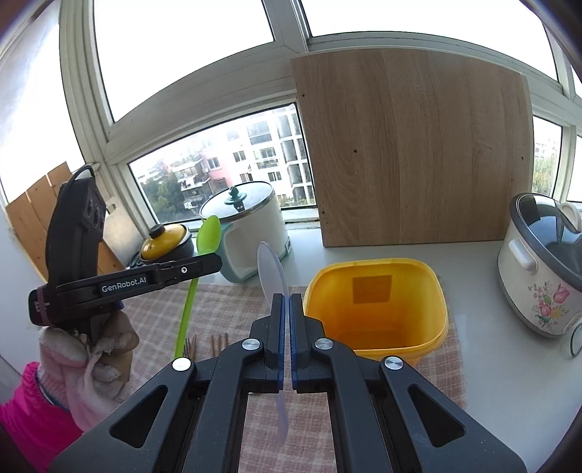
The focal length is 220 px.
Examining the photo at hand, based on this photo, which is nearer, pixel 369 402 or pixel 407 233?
pixel 369 402

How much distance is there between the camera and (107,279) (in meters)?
0.10

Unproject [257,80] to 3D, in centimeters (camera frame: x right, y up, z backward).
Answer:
(-6.0, 33.1, -37.0)

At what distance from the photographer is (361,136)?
362 mm

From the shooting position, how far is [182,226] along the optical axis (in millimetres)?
587

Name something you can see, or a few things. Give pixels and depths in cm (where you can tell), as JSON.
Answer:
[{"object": "yellow tub", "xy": [378, 309], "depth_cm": 27.8}, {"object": "wooden board", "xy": [415, 146], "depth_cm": 33.8}, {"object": "clear spoon", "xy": [271, 271]}]

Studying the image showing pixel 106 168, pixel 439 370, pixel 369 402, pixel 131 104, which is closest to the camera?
pixel 369 402

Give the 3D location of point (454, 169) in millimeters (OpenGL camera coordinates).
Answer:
(329, 143, -331)

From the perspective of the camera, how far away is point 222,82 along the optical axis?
38.3 cm

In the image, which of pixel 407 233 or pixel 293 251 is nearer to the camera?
pixel 407 233

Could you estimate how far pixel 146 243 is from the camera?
52.7cm

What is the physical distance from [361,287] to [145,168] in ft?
2.50

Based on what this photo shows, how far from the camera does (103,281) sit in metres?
0.10

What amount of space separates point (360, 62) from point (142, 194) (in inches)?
31.51

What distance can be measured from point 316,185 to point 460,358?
0.40m

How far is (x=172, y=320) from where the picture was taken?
414 mm

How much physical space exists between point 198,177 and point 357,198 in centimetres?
47.5

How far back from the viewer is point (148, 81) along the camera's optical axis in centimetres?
42.1
